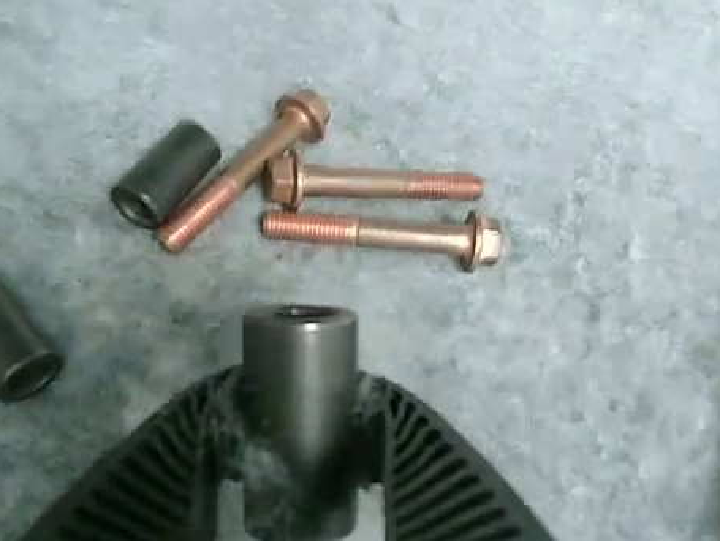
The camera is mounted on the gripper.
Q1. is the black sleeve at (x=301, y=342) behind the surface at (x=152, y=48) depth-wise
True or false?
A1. False.

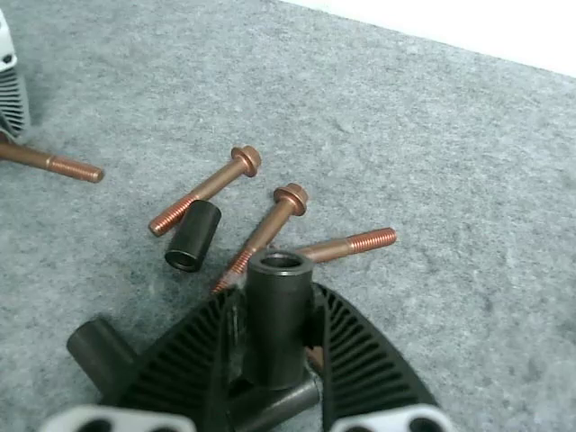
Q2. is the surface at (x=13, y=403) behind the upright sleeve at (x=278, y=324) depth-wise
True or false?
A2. True.

